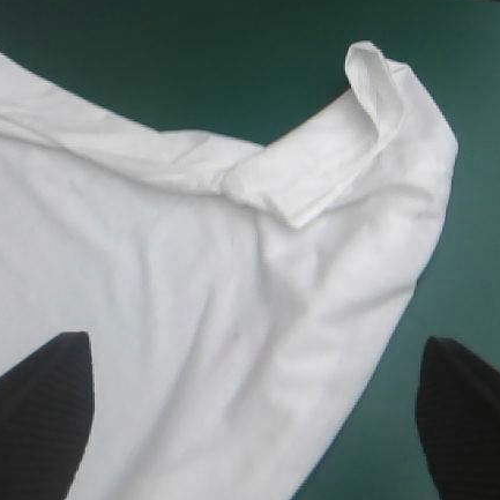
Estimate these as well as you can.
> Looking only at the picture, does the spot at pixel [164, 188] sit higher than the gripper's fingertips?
Yes.
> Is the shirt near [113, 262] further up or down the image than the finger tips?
The shirt near [113, 262] is further up in the image.
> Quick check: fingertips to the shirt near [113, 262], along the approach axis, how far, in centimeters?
Approximately 29 centimeters.
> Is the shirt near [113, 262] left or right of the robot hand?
From what I can see, left.
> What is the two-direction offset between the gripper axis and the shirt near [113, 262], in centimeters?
Move the gripper 11 centimeters to the left and 11 centimeters down.
